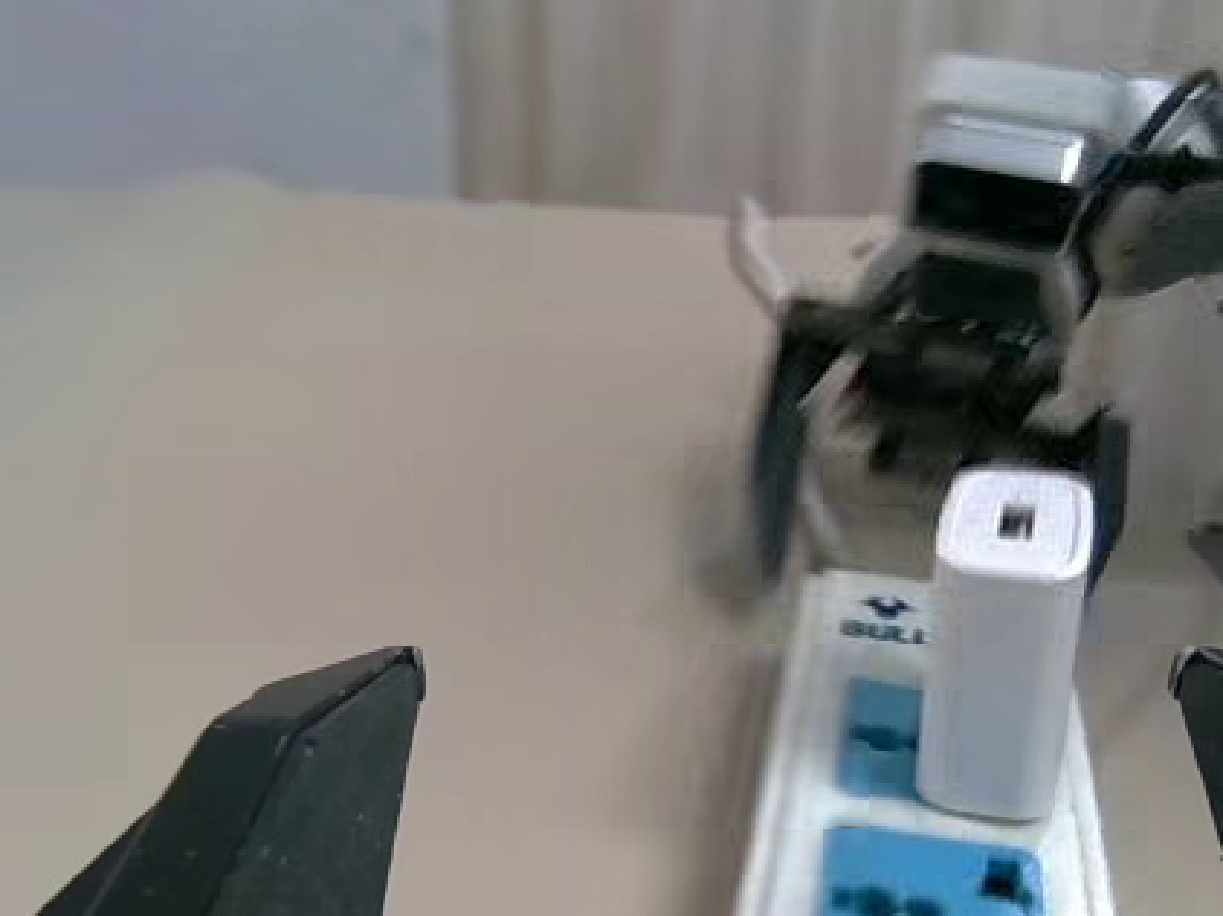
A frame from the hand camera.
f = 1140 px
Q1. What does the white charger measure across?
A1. 2.3 cm

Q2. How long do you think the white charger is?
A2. 6.7 cm

